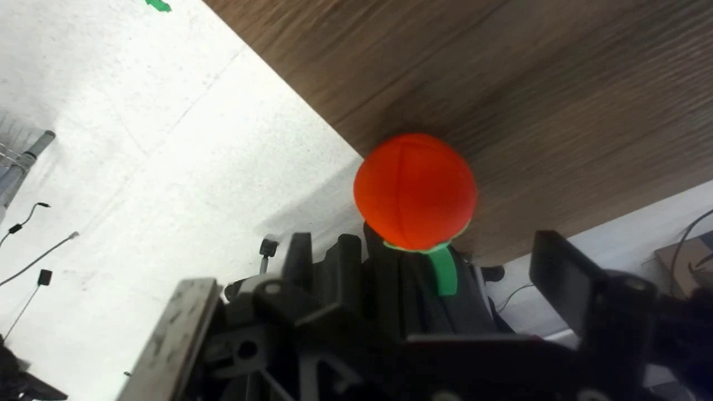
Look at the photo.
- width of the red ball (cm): 5.2
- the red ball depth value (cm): 17.0
